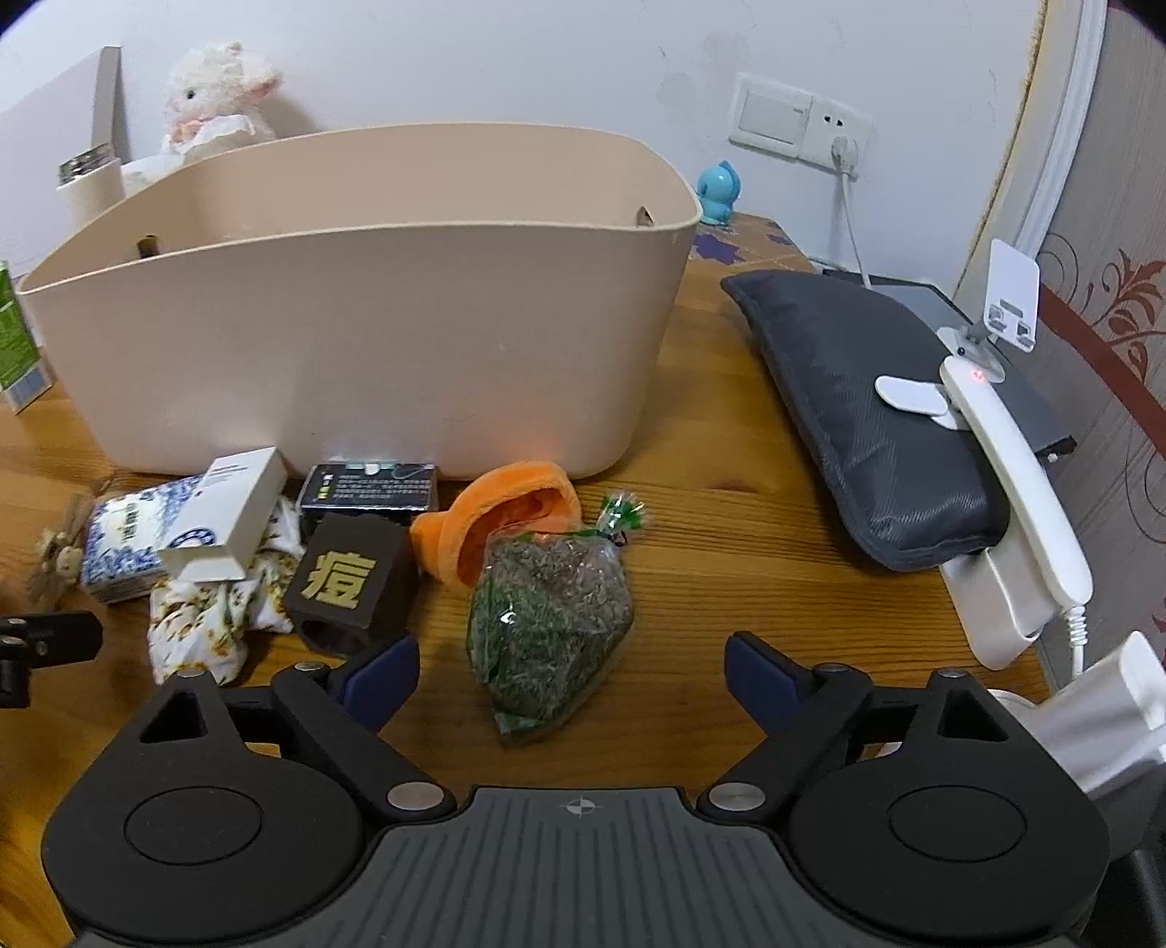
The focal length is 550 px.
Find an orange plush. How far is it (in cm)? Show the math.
Pixel: (503, 522)
Endpoints: (421, 564), (567, 478)
Size in the image = √((567 − 421)² + (564 − 478)²) = 169 px
Physical size ≈ 5.8 cm
Distance = focal length × physical size / size in the image = 550 × 5.8 / 169 = 18.9 cm
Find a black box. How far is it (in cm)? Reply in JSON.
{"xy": [372, 489], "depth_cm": 19.2}
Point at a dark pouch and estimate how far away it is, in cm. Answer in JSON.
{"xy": [868, 409], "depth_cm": 22.3}
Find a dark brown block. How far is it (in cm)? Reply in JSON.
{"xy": [354, 584], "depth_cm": 15.7}
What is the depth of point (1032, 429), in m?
0.41
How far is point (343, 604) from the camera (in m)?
0.15
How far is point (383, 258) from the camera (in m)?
0.13
